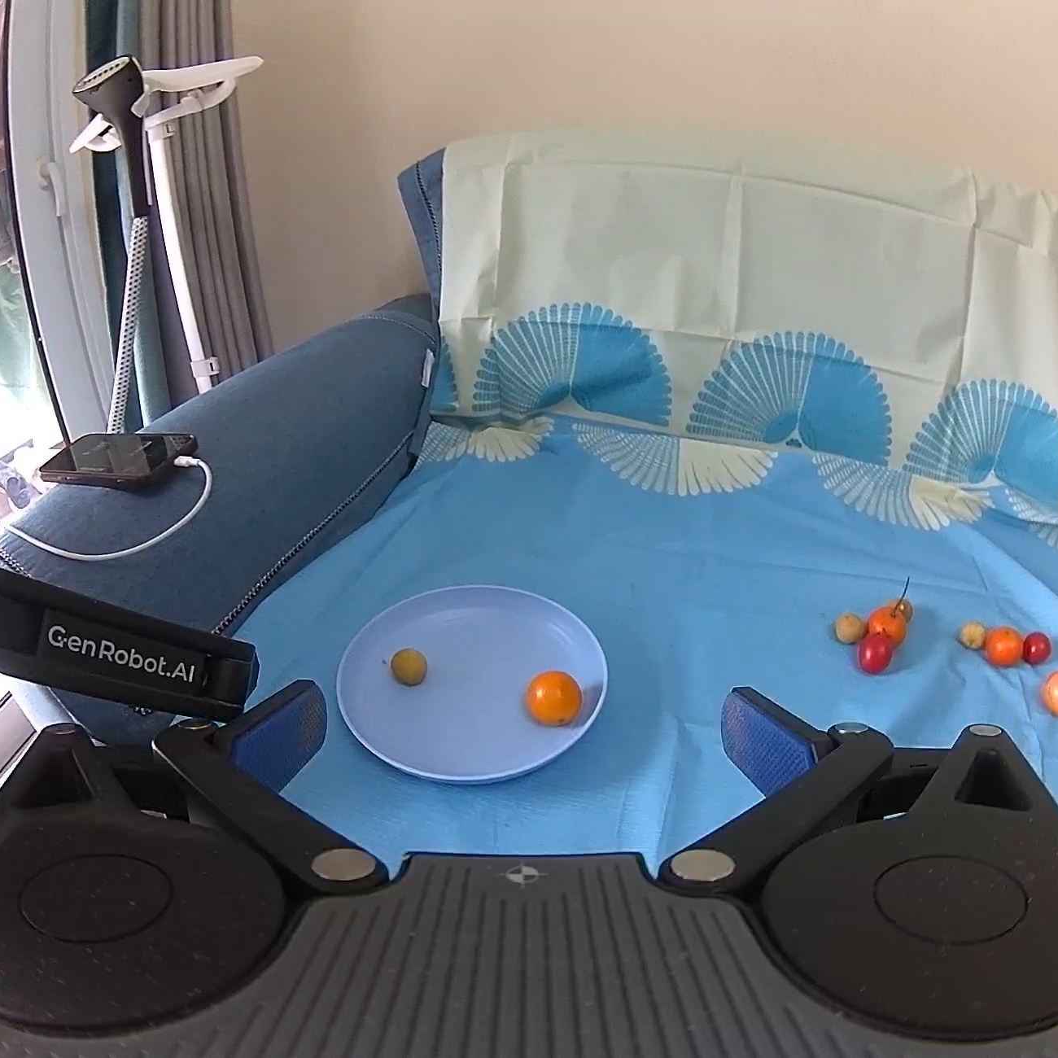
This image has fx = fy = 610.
> Which should you avoid if you want the larger object, the pale blue plate @ column 467, row 758 or the orange fruit @ column 554, row 698?
The orange fruit.
> Nudge the phone a little rightward in the picture: are the small yellow-green fruit @ column 408, row 668 and the phone then further apart or closer together?
Closer together.
> When handing tools across in bottom-to-top image order, which of the orange fruit @ column 554, row 698 or the phone passes over first?
The orange fruit.
> If x runs from the photo's left edge rightward, is the phone's x minus the orange fruit @ column 554, row 698's x negative?
Yes.
> If y counts upward from the bottom of the image, does min(y of the orange fruit @ column 554, row 698, y of the phone) equal the y of the orange fruit @ column 554, row 698?
Yes.
